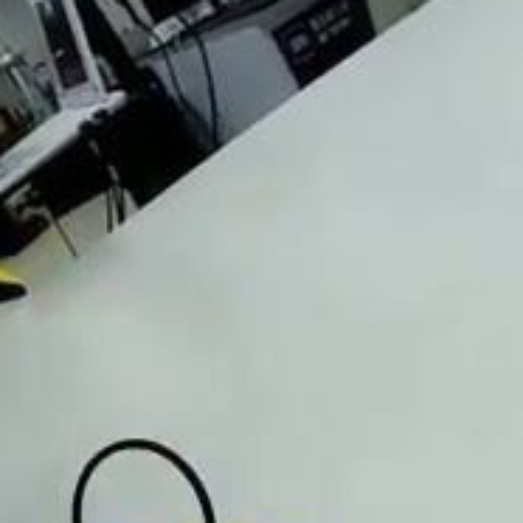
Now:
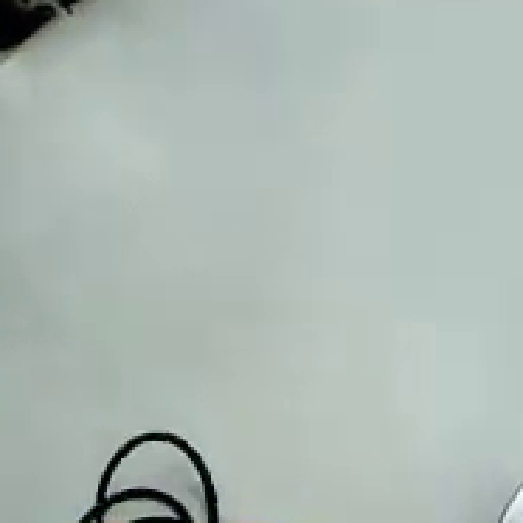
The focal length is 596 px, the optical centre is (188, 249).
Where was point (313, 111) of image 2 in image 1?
[262, 360]
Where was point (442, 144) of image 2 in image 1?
[347, 381]
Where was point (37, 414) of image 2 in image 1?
out of view
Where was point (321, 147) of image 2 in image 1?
[267, 389]
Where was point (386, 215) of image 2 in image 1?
[307, 436]
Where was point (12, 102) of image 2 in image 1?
[33, 344]
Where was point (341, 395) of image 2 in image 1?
out of view
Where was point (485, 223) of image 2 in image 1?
[370, 435]
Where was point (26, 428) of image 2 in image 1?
out of view
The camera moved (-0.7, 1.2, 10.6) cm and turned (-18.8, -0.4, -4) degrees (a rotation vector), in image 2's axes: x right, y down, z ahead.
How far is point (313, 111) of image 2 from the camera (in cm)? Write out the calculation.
Match in image 1: (262, 360)
Lens distortion: too large to triangulate
Depth by eye ≈ 24.1 cm
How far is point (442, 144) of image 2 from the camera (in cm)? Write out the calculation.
Match in image 1: (347, 381)
Lens distortion: too large to triangulate
Depth by eye ≈ 19.2 cm
